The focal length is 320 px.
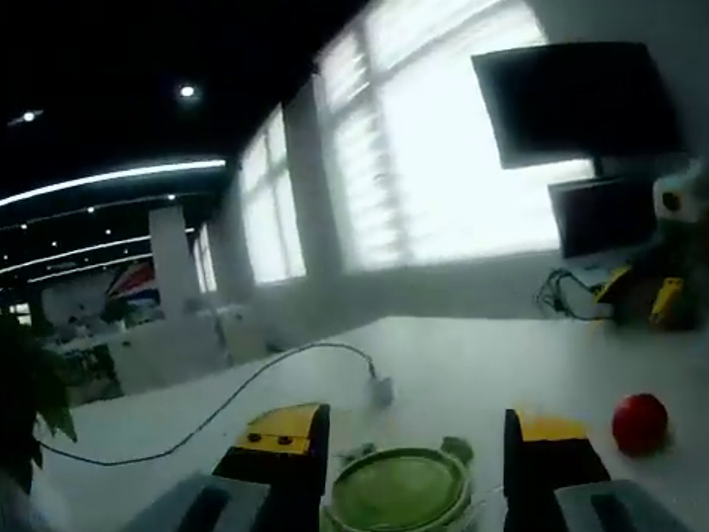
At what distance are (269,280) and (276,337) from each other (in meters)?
0.685

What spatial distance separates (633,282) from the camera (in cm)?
24.7

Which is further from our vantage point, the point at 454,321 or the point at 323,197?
the point at 323,197

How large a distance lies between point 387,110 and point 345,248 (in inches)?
39.02

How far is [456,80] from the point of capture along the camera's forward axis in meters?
1.347

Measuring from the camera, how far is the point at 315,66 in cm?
227.6

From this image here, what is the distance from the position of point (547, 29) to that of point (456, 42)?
510 mm

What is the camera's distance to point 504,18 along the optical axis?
3.414 feet

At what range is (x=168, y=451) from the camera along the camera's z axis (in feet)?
1.403

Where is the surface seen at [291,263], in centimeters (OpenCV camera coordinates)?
(-60.9, -3.1, 302.6)

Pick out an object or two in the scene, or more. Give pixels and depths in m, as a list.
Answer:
- green round lid [399, 487]: 0.291 m
- white table [511, 364]: 0.552 m
- red tomato [640, 421]: 0.196 m

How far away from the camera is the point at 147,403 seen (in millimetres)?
687

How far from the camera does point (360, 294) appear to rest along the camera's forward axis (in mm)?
2220

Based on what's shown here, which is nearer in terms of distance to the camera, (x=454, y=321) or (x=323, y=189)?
(x=454, y=321)

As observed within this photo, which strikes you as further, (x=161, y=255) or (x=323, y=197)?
(x=161, y=255)

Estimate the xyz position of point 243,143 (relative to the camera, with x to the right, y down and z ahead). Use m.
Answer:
(-1.448, -1.540, 3.656)

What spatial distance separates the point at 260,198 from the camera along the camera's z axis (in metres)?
3.492

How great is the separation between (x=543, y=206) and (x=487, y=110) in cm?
59.3
